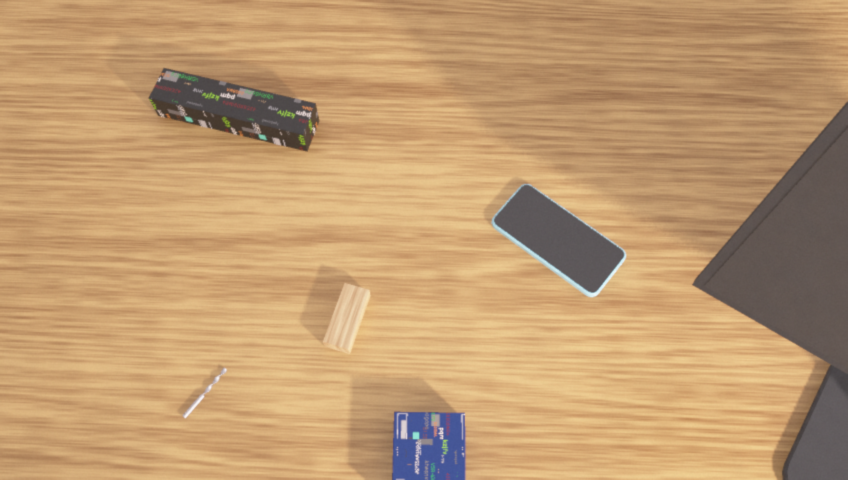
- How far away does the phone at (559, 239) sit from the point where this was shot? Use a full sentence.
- In this image, the depth of the phone at (559, 239) is roughly 0.870 m.
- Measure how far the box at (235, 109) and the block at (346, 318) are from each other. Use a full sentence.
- The Euclidean distance from the box at (235, 109) to the block at (346, 318) measures 0.285 m.
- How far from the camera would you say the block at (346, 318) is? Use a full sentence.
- Along the camera's viewing axis, the block at (346, 318) is 0.820 m out.
